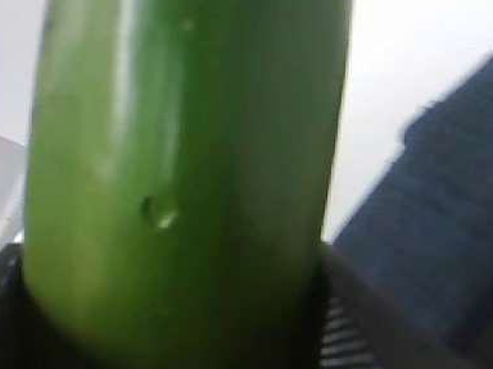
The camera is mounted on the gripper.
- finger-to-cucumber @ [188, 123] gap: 2.1 inches
